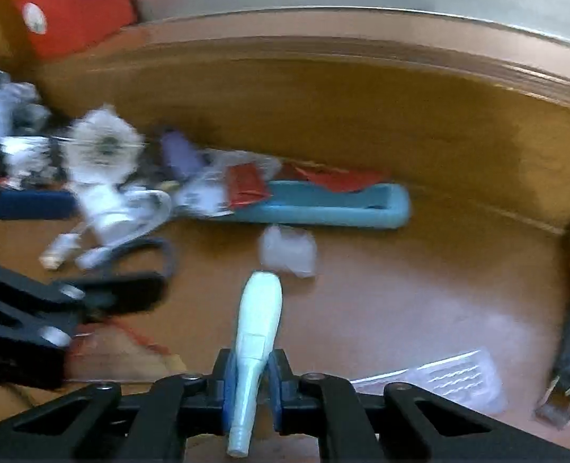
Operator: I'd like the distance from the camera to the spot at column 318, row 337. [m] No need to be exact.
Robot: 0.19
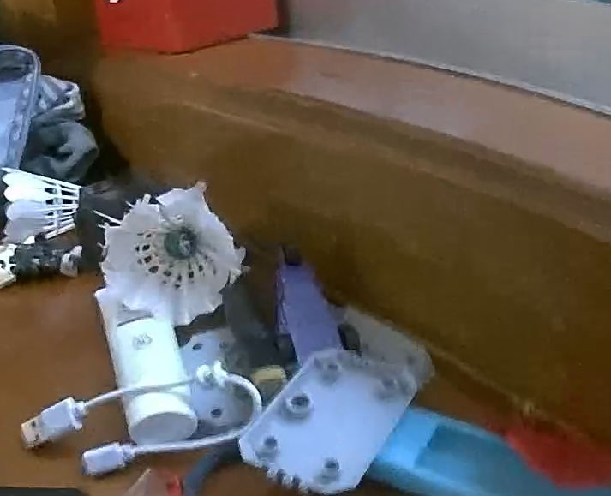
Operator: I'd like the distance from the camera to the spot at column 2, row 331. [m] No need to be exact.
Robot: 0.32
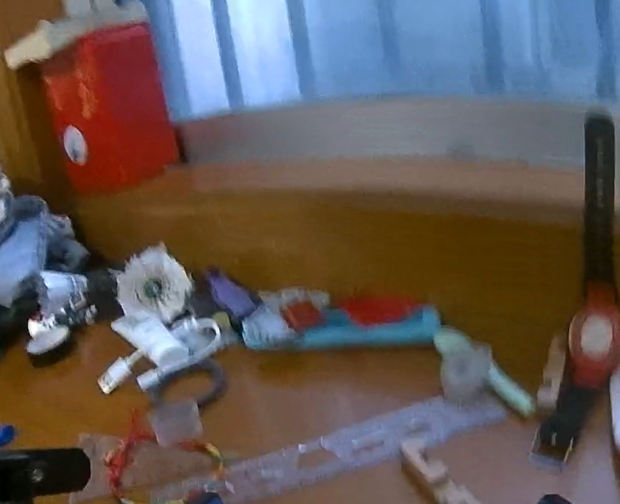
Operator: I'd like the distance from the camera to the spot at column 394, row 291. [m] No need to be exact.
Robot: 0.40
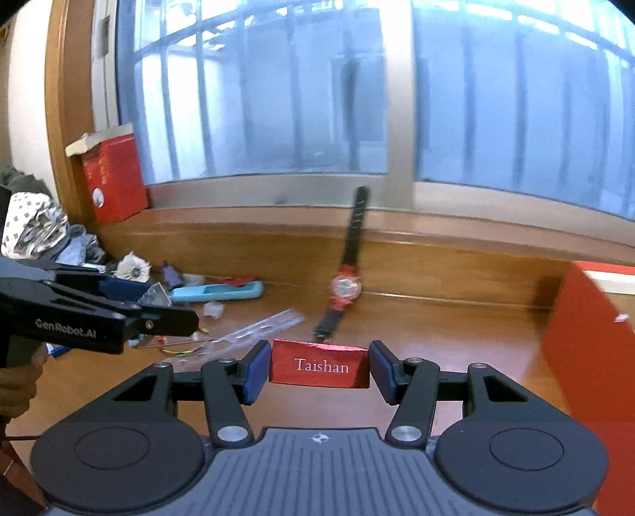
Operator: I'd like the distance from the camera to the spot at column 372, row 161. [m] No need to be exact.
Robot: 0.48
